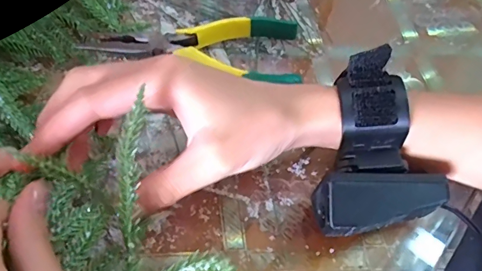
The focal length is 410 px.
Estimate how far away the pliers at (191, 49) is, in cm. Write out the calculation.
Edge pixels: (75, 46), (301, 77)
Real span parallel to the image plane ≈ 16.9 cm
Apparent span = √((301 − 75)² + (77 − 46)²) = 228 px
Depth = focal length × real span ÷ apparent span = 410 × 16.9 ÷ 228 = 30.4 cm
